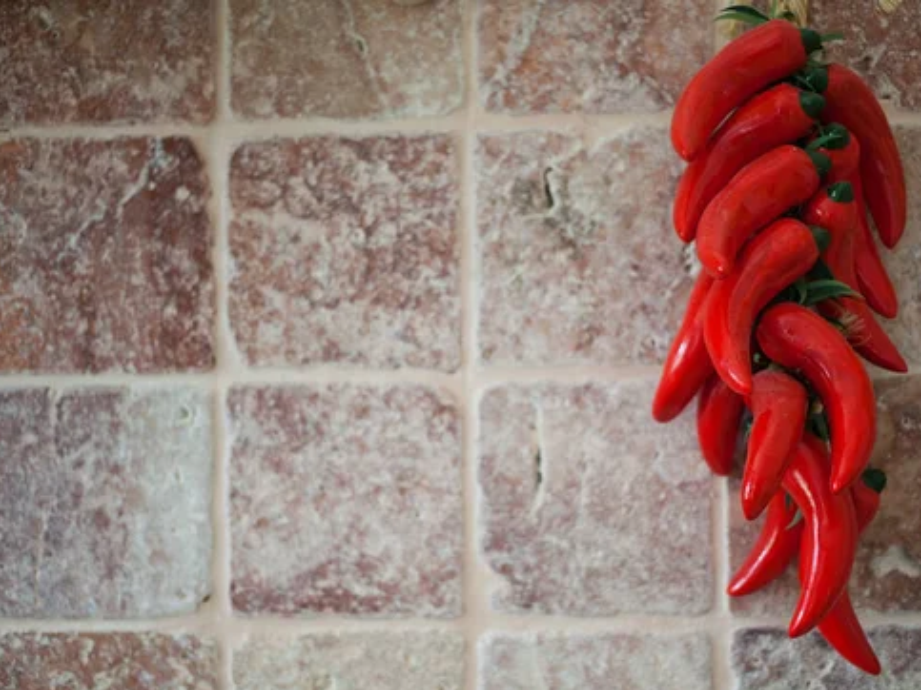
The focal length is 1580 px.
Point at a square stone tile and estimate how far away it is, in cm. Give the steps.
Pixel: (98, 256)
Opposite edges: (56, 140), (138, 370)
Apparent size = √((138 - 56)² + (370 - 140)²) = 244 px
Actual size ≈ 10.4 cm
Distance = focal length × actual size / apparent size = 1580 × 10.4 / 244 = 67.3 cm
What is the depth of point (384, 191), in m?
0.663
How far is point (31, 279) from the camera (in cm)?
67.1
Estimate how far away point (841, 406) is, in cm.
59.3
